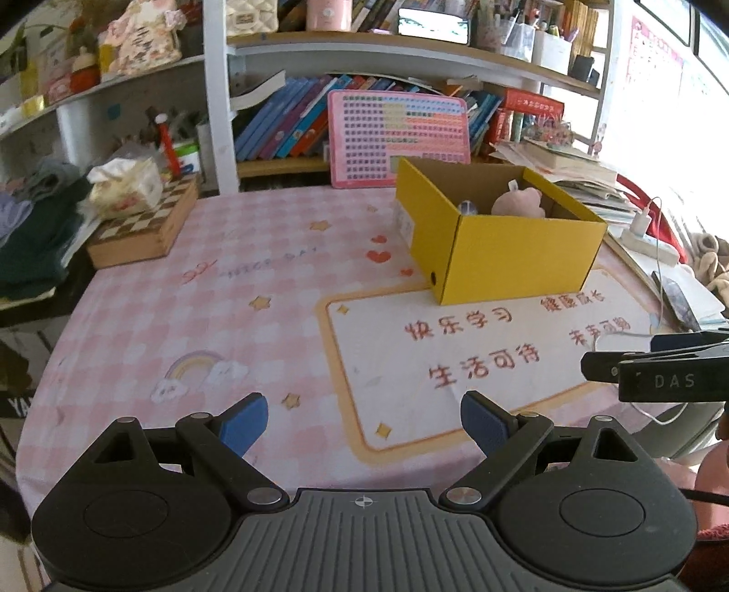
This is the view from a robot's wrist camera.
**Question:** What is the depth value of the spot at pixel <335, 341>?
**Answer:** roughly 14 inches

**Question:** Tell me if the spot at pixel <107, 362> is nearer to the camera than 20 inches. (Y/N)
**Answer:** Y

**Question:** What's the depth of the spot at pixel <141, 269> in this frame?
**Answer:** roughly 17 inches

